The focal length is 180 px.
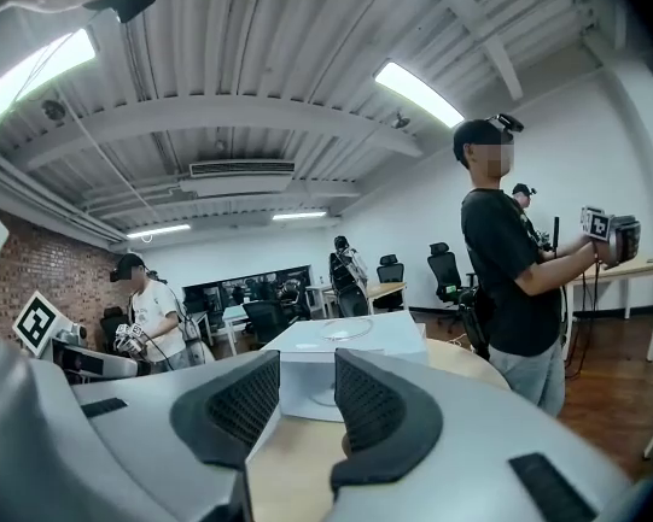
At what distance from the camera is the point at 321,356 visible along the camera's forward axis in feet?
1.43

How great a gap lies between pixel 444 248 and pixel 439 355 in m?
2.34

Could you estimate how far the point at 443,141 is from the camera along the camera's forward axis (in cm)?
222.4

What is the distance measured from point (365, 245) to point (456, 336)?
107.15 inches

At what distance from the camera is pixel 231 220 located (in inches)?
152.68

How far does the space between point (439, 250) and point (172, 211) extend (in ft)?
16.20

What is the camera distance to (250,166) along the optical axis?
212.7 centimetres

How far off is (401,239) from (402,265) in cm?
62.4

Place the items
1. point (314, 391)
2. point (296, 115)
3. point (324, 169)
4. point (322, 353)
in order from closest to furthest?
point (322, 353), point (314, 391), point (296, 115), point (324, 169)

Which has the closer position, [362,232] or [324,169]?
[324,169]

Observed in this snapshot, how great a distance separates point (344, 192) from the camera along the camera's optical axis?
12.421 ft

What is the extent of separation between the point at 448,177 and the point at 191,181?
3.64 metres

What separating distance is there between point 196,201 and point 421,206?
3.76 metres

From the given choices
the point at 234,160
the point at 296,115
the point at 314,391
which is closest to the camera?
the point at 314,391

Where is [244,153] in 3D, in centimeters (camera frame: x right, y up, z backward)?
(-113.9, 153.8, -220.9)

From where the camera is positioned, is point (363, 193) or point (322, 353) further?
point (363, 193)

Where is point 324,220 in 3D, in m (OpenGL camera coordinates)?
(-0.057, 1.100, -4.802)

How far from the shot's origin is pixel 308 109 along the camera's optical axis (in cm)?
163.4

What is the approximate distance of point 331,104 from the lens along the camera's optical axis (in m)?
1.72

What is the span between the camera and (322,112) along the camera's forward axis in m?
1.72

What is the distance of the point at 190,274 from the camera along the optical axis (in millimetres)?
3555

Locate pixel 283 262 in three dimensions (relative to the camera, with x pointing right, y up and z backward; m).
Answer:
(-1.102, -0.031, -4.527)
